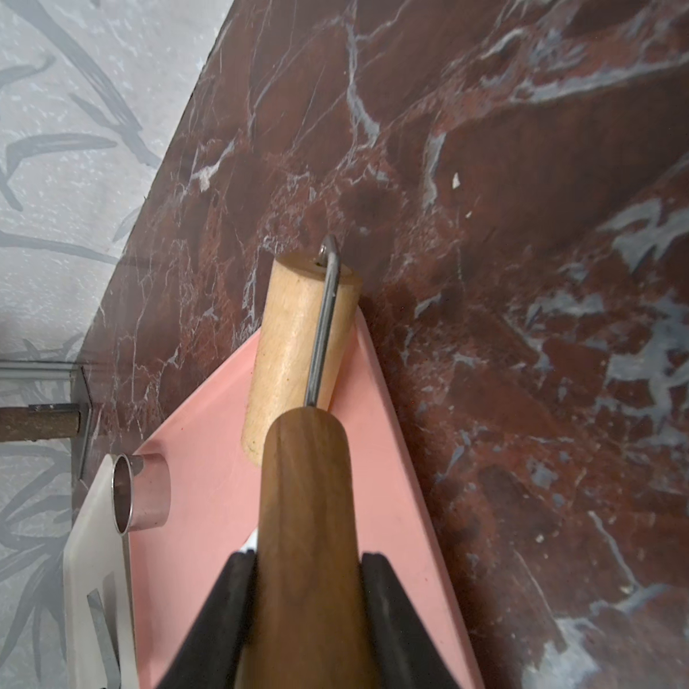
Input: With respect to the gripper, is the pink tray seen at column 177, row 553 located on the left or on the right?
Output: left
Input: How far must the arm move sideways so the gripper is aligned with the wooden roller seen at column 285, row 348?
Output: 0.4 in to the left
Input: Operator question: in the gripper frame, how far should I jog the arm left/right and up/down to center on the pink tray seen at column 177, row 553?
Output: 4.6 in to the left, 8.9 in down
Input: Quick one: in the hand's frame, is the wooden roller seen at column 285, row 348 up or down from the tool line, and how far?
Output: 0.6 in up
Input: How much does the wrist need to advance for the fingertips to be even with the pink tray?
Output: 6.8 in
